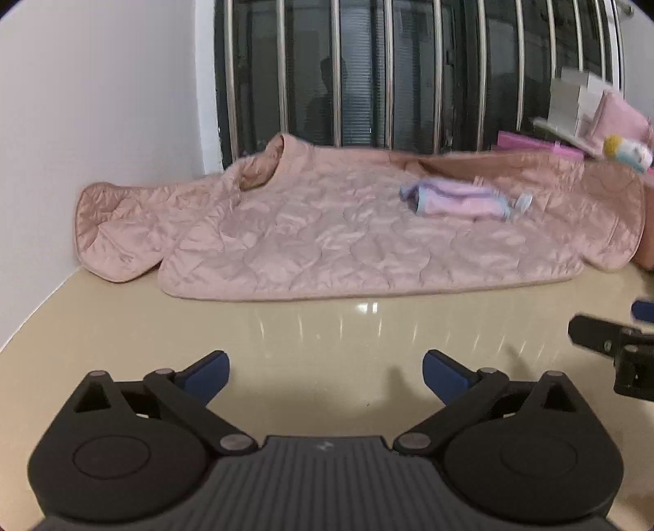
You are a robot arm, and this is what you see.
Looking at this photo, what's the depth of the spot at (235,407)? (Unit: centimetres) Leave out the unit.
17.1
Is the spot at (495,72) farther from the camera than the spot at (202,518), or is it the other way around?
spot at (495,72)
What distance is there between the spot at (461,40) and the spot at (495,72)? (Unit: centimetres) Leave out the unit.
13.9
What's the camera's distance to the spot at (354,27)? (Unit: centimetres) Leave out the unit.
61.8
Estimate depth: the spot at (461,40). (Unit: centimetres) Leave out the unit.
62.0
